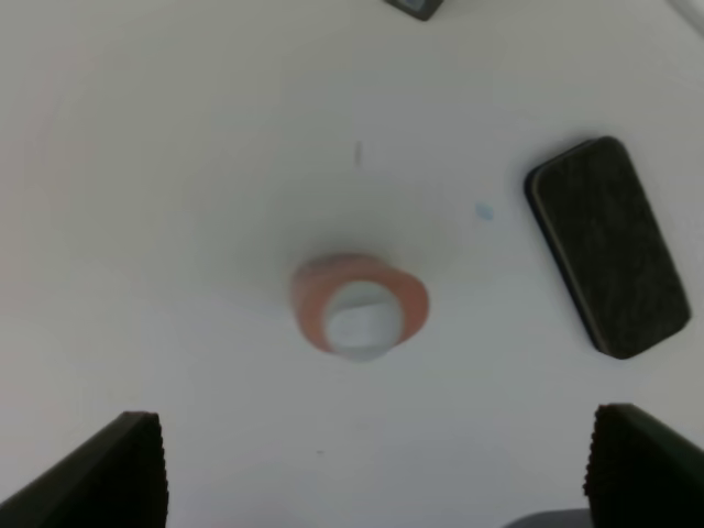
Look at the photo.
[INFO] the pink bottle at <358, 309> z-depth: 22.9 cm
[INFO] distance from the eraser at <611, 259> to the pink bottle at <358, 309>: 18.0 cm
[INFO] sensor-to-eraser at <611, 259> distance: 35.0 cm
[INFO] dist pixel <594, 317> to pixel <307, 452>: 16.6 cm
[INFO] depth of pixel <307, 452>: 34.7 cm
[INFO] pixel <190, 384> z distance from camera: 33.6 cm
